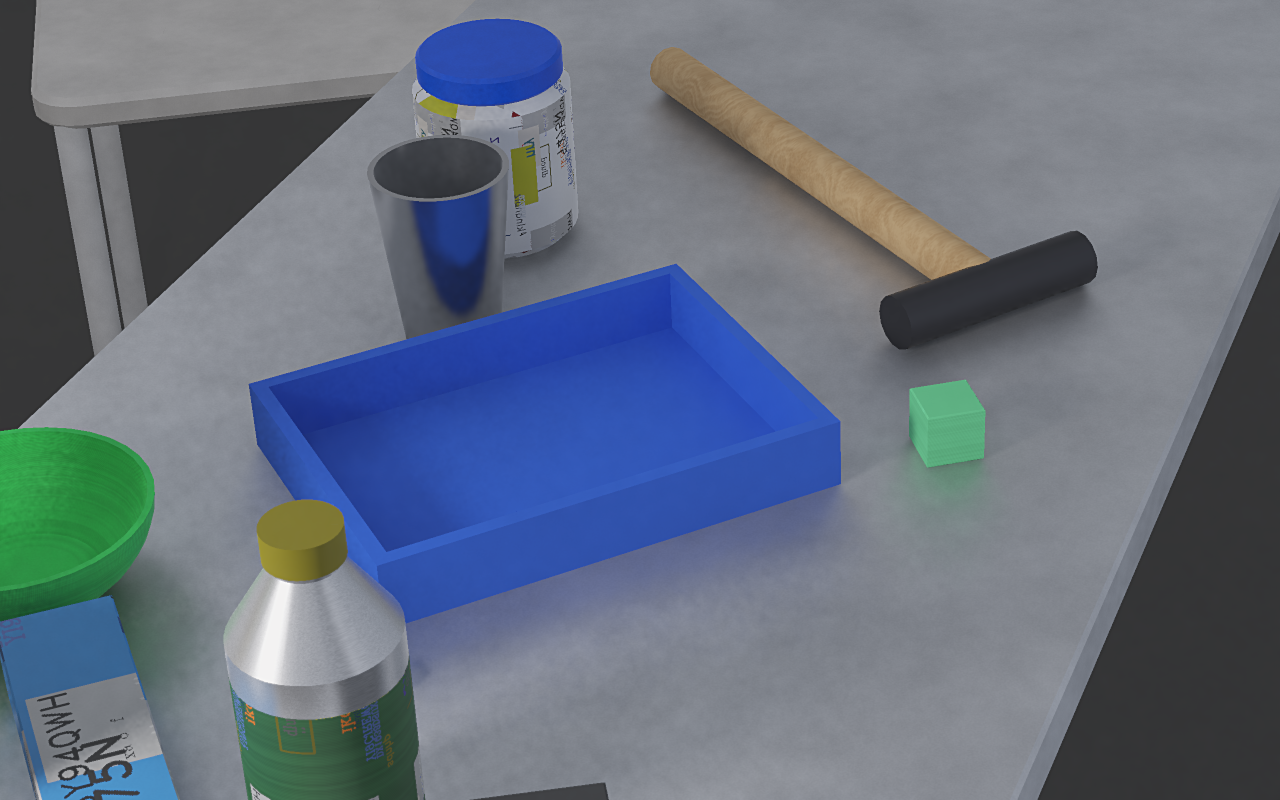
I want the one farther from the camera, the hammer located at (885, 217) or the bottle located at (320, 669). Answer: The hammer
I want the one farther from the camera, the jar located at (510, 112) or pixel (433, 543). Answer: The jar located at (510, 112)
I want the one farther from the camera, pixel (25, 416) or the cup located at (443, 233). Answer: Pixel (25, 416)
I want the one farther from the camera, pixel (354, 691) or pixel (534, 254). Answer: Pixel (534, 254)
